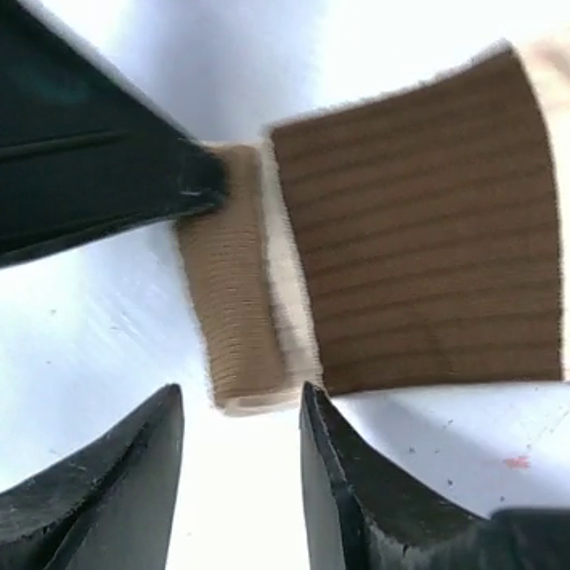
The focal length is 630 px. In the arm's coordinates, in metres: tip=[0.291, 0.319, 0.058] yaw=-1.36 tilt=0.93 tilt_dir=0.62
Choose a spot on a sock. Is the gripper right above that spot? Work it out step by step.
Sock: pixel (426, 251)
Spot straight below the gripper: (307, 383)
Offset right in the image ≈ 0.035 m
Offset up in the image ≈ 0.038 m
Image right, in the arm's axes = (cos(yaw), sin(yaw)) = (cos(-1.36), sin(-1.36)) = (0.209, -0.978)
Image up, in the arm's axes = (-sin(yaw), cos(yaw)) = (0.978, 0.209)
Move = offset right × image right + offset up × image up = 0.035 × (0.209, -0.978) + 0.038 × (0.978, 0.209) = (0.044, -0.026) m
New position = tip + move = (0.291, 0.319) + (0.044, -0.026) = (0.335, 0.293) m
Distance to move = √(0.044² + (-0.026)²) = 0.051 m
Lined up (within 0.02 m)? 0.051 ≥ 0.02, so no
